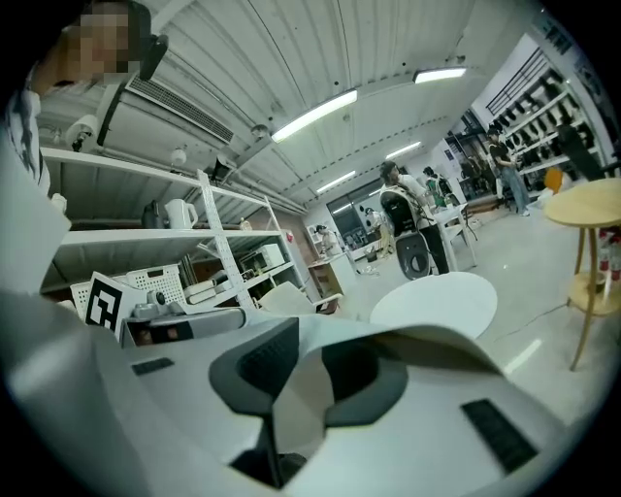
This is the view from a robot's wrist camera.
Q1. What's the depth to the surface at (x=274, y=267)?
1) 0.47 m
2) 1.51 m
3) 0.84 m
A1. 2

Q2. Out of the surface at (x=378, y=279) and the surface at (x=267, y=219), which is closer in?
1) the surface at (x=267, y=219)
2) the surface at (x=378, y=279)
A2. 2

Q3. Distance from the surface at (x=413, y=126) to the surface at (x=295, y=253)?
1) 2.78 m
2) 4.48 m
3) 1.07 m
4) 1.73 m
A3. 2

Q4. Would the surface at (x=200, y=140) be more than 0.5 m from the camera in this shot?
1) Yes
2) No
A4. 1

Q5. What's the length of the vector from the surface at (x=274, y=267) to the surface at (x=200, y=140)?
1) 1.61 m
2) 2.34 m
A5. 1

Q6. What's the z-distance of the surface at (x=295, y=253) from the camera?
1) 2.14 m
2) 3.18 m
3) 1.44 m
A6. 1

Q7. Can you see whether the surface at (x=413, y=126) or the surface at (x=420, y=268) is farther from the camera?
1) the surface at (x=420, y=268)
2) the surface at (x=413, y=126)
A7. 2

